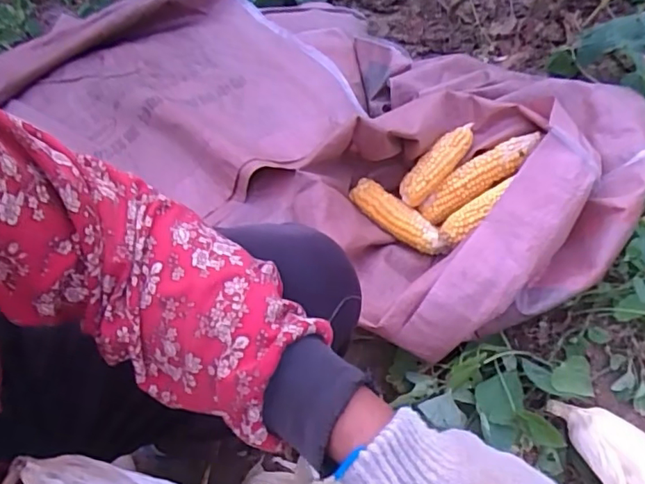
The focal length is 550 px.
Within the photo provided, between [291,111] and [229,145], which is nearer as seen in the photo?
[229,145]

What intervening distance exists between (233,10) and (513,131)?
2.105 ft

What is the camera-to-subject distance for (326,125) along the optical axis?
0.830 metres

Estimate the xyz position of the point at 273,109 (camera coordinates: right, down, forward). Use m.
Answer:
(-0.075, -0.203, 0.849)

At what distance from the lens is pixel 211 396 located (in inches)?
12.95

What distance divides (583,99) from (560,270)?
259 millimetres

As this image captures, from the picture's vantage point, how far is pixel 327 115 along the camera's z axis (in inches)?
33.13

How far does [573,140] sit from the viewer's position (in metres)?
0.677

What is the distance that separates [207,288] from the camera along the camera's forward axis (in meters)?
0.325

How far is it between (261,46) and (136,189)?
0.750 metres

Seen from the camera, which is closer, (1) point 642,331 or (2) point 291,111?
(1) point 642,331

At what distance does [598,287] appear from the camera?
2.271ft

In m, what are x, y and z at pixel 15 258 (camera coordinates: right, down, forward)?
(-0.157, 0.008, 0.284)

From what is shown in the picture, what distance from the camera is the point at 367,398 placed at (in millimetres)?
290

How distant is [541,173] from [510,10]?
68.3cm

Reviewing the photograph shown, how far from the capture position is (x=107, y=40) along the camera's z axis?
1.108 meters

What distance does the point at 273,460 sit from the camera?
0.687 m

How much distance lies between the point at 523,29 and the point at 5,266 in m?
1.141

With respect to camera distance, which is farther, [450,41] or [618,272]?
[450,41]

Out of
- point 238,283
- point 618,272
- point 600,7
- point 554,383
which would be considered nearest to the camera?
point 238,283

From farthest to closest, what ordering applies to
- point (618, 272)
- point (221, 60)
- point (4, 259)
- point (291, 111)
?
point (221, 60)
point (291, 111)
point (618, 272)
point (4, 259)

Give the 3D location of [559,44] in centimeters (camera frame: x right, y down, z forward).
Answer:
(47.8, -39.8, 111.8)

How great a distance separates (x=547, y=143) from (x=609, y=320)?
23.7cm
